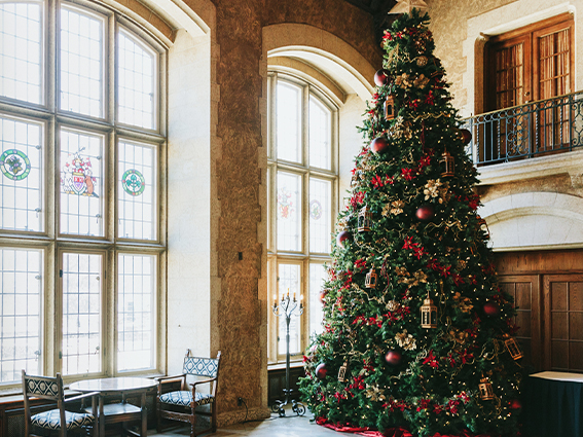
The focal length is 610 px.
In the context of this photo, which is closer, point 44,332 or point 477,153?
point 44,332

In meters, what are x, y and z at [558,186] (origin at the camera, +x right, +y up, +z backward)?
(3.01, 0.36, -7.05)

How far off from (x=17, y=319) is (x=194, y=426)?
193 centimetres

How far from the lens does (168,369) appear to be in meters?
6.68

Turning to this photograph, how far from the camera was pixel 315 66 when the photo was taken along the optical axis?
872 cm

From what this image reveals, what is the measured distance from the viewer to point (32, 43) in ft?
19.0

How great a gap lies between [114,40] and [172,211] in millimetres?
1921

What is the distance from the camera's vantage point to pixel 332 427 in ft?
20.6

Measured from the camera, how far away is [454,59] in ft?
26.9

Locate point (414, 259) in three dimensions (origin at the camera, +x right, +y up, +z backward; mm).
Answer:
(1173, -392, -5903)

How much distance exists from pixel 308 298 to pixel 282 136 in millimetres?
2290

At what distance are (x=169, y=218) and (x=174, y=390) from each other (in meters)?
1.86

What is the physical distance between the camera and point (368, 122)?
6.42m

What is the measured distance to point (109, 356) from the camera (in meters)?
6.20

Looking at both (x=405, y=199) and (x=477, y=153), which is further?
(x=477, y=153)

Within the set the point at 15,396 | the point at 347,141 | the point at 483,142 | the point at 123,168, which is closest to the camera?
the point at 15,396

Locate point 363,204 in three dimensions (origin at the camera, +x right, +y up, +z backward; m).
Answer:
(0.73, 0.15, -6.30)

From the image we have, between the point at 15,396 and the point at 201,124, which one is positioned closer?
the point at 15,396

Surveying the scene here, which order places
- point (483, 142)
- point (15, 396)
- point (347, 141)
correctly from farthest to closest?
point (347, 141), point (483, 142), point (15, 396)

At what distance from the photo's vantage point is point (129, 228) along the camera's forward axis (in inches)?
257

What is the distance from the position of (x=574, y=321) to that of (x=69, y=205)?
18.5 ft

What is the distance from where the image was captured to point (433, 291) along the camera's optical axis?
227 inches

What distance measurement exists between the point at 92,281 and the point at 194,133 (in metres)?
1.90
